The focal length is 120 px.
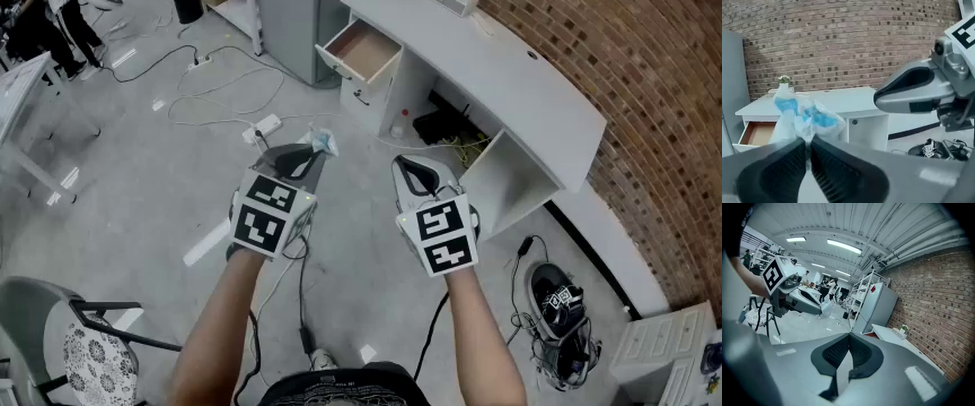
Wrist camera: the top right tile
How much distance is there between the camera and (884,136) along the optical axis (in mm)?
1038

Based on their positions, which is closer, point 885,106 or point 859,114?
point 885,106

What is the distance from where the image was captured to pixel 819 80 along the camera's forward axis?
1300 mm

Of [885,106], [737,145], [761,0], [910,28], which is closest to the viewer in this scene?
[885,106]

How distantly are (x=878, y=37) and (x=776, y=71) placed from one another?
1206 mm

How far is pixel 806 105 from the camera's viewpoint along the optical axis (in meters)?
0.103

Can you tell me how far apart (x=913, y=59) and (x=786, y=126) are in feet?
5.592

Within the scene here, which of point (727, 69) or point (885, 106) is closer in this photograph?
point (885, 106)

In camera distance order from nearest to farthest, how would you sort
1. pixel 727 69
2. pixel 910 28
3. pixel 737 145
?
pixel 737 145, pixel 727 69, pixel 910 28

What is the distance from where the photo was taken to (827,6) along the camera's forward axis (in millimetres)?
1062

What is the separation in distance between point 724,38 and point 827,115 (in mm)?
1248

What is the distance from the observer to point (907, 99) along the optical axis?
0.558 feet

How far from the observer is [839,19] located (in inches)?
44.92

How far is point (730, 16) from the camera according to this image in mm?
777

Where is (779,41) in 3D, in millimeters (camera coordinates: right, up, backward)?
(-711, 630, -1054)

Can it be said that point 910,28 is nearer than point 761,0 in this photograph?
No

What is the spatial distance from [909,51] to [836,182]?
166.8cm

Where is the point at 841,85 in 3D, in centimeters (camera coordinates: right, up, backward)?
(-7.6, 17.7, -137.2)

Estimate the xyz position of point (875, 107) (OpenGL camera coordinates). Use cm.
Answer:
(18.5, -4.0, -90.1)

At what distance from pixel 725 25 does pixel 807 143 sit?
179.9 cm

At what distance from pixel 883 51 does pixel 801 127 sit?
145.4cm

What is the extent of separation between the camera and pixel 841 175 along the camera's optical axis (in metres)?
0.085

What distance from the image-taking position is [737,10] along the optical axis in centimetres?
77.8
